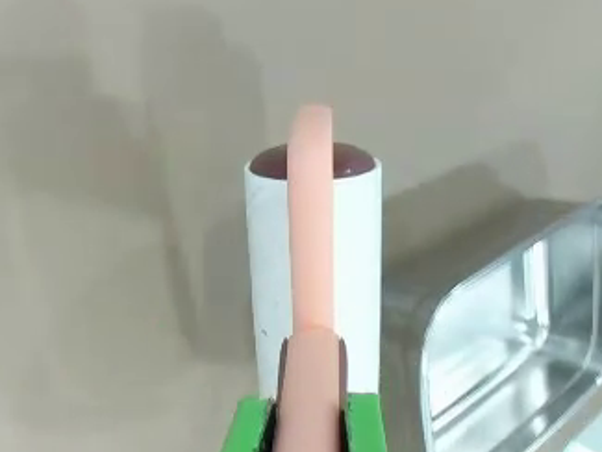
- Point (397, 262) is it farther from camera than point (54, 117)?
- yes
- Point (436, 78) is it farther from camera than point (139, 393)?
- yes
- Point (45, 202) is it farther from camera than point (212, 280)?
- no
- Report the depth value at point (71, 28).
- 9 in
